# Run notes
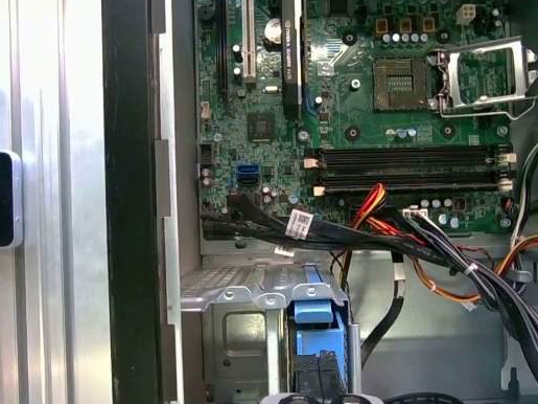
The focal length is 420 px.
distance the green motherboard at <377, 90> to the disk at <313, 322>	20.8 cm
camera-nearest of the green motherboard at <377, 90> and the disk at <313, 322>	the disk
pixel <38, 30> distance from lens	35.1 cm
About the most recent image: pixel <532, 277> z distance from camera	28.1 cm
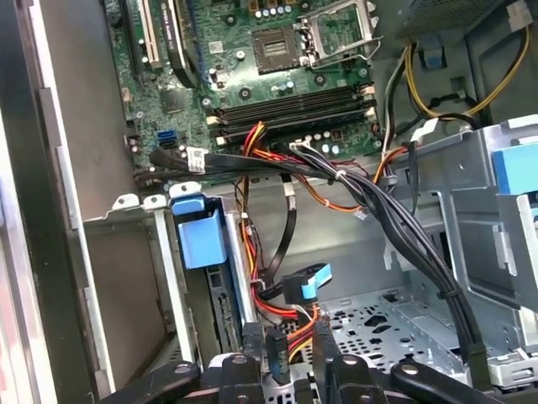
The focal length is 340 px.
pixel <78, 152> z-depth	23.2 cm
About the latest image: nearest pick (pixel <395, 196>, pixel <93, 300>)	pixel <93, 300>
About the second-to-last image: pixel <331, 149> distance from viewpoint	31.4 cm
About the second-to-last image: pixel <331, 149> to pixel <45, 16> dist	26.1 cm
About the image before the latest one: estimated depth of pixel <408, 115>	32.0 cm
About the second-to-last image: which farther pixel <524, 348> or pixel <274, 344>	pixel <524, 348>
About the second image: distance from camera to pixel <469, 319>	20.2 cm
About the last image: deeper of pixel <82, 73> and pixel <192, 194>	pixel <82, 73>
